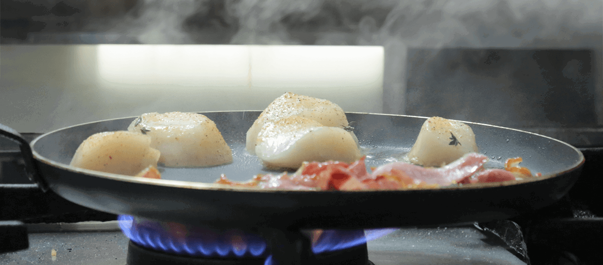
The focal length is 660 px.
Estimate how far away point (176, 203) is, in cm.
26.9
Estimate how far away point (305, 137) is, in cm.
37.1
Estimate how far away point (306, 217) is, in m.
0.265
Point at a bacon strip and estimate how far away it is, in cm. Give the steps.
Position in the image: (380, 175)
Endpoints: (216, 182), (510, 172)
Apparent size = √((510 - 216)² + (182 - 172)²) = 294 px
Actual size ≈ 13.2 cm
Depth = focal length × actual size / apparent size = 660 × 13.2 / 294 = 29.6 cm
